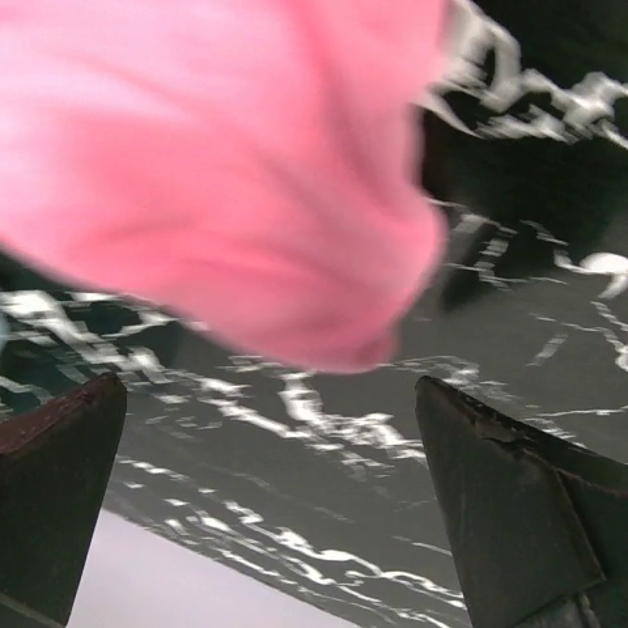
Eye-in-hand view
- What's the distance from the claw tips to the pink t-shirt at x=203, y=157?
- 6.6 centimetres
